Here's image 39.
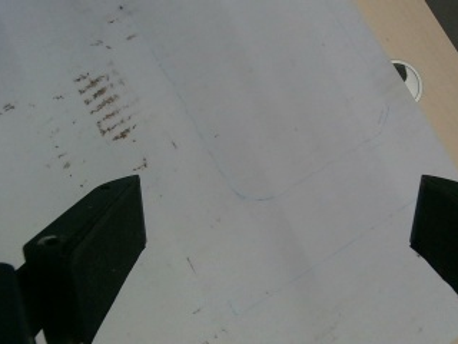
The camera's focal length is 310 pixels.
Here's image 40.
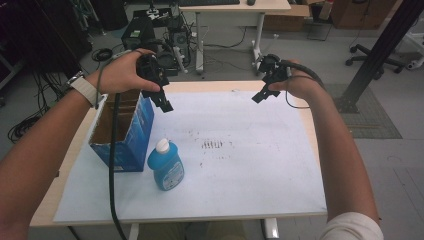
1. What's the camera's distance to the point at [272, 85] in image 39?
11.8 in or so.
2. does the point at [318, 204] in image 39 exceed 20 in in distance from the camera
No
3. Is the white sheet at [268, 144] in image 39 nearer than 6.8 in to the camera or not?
No
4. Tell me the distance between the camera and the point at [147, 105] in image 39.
Its depth is about 11.5 in.
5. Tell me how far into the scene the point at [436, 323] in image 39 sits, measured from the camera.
10.8 in, roughly.
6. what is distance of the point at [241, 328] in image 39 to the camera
Around 10.7 in.
